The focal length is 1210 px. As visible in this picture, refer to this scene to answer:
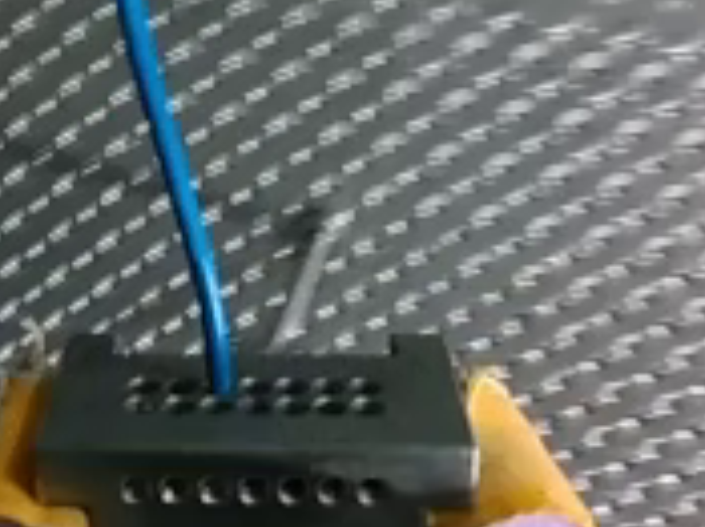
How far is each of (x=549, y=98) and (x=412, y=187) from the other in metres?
0.06

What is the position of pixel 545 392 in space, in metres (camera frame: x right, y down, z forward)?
(0.073, 0.049, 0.473)

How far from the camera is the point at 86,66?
44.2 centimetres

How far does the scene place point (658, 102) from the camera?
1.385ft

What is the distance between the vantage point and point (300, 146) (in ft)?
1.46

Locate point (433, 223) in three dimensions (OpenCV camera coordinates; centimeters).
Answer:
(2.9, -1.5, 45.0)

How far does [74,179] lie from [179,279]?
5.7 cm

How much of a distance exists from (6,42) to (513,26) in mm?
186

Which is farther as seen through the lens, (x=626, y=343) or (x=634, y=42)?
(x=626, y=343)

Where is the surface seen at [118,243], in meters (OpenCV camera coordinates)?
(-0.092, -0.008, 0.471)

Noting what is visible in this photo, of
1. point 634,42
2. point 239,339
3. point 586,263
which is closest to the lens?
point 634,42

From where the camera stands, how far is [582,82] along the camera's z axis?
42.2 cm

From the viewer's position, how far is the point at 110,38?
1.433ft

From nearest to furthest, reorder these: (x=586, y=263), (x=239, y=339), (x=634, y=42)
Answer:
(x=634, y=42), (x=586, y=263), (x=239, y=339)

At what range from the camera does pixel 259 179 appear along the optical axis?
0.45 metres

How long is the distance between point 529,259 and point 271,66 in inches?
4.62

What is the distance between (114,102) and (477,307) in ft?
0.51

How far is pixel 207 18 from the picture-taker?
1.408ft

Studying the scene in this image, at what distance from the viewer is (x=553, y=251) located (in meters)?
0.45

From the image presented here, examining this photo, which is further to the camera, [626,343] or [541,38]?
[626,343]

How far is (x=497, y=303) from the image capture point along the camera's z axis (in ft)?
1.51

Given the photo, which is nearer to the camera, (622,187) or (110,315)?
(622,187)

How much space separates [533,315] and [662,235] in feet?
0.18
